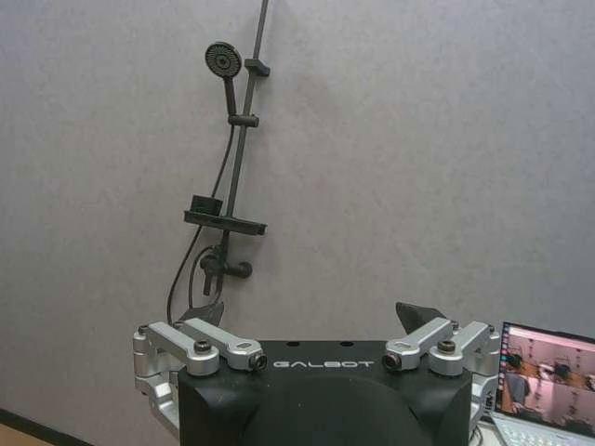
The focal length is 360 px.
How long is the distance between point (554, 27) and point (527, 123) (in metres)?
0.289

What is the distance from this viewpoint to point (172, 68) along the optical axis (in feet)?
4.711

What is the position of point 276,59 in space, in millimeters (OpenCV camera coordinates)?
(-60, -601, 1320)

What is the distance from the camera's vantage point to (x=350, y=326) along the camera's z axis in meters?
1.252

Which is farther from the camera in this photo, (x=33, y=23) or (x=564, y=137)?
(x=33, y=23)

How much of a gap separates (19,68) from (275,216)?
55.51 inches

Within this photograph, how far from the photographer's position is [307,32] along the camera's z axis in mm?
1289

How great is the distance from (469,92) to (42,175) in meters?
1.759

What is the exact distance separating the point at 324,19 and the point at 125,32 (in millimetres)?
841

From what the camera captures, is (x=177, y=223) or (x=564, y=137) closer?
(x=564, y=137)

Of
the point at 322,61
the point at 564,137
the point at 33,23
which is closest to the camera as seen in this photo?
the point at 564,137

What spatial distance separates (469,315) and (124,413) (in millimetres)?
1403

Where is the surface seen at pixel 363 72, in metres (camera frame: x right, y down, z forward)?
(0.241, -0.522, 1.235)

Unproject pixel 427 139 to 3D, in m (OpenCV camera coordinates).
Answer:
(0.436, -0.278, 1.182)

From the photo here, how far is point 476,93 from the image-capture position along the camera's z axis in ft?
3.743

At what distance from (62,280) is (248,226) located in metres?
0.967

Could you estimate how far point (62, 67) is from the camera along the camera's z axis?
1.583 m

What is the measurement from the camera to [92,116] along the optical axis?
1541 millimetres

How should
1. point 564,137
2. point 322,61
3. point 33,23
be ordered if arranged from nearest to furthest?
point 564,137 → point 322,61 → point 33,23

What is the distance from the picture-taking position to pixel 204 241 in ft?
4.568

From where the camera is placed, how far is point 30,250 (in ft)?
5.375

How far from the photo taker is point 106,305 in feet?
5.007

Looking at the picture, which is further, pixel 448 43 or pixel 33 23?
pixel 33 23
